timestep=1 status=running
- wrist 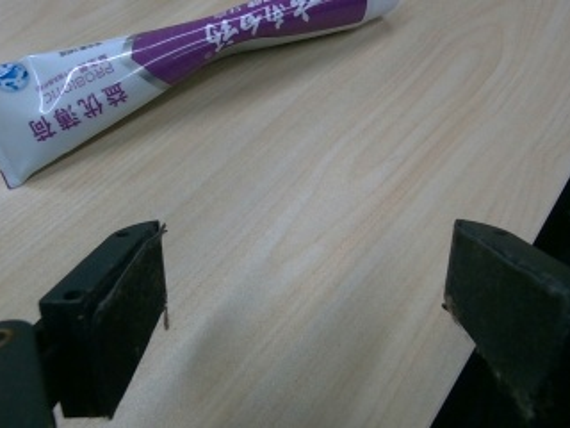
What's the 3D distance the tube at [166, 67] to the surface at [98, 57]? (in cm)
2.5 centimeters
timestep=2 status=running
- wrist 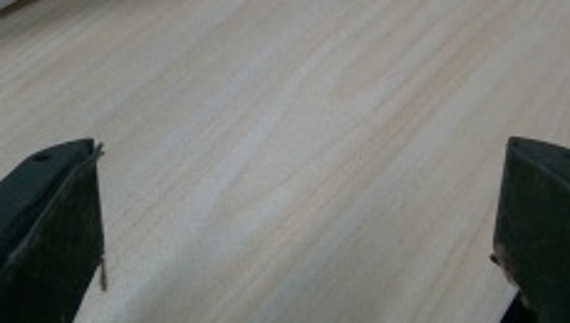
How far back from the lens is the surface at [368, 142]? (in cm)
14.9 centimeters
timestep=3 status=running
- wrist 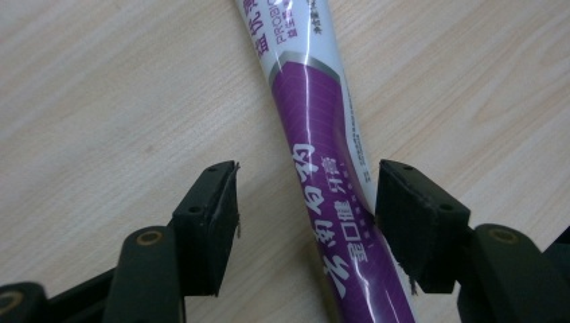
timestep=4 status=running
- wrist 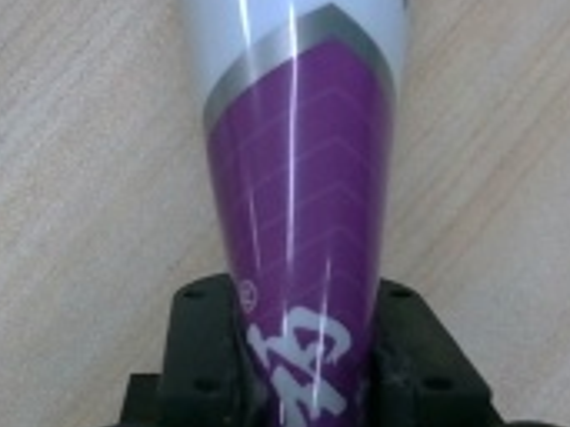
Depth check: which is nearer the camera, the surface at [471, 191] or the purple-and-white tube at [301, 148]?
The purple-and-white tube at [301, 148]
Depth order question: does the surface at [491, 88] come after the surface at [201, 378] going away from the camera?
Yes
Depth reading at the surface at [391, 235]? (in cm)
11.3 centimeters
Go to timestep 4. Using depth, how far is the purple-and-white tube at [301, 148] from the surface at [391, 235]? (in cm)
3.2 centimeters
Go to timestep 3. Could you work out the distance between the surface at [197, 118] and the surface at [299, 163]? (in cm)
5.1 centimeters
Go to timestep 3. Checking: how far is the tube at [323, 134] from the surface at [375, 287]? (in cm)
5.7 centimeters
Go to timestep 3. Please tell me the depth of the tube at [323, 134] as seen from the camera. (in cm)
10.7 centimeters
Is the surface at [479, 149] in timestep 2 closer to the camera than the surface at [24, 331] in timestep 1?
No
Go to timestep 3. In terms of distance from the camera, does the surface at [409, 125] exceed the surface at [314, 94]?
Yes
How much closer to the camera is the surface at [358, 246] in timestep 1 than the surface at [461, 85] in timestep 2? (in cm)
2.4 centimeters
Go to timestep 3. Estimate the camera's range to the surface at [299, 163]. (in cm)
10.8 centimeters
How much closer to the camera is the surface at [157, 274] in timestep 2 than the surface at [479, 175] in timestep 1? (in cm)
2.7 centimeters
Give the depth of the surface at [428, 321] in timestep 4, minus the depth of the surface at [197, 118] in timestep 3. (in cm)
-4.2 centimeters
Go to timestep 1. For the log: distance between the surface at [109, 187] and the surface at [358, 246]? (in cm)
9.8 centimeters
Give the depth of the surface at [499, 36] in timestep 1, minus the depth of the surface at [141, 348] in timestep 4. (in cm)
8.7 centimeters
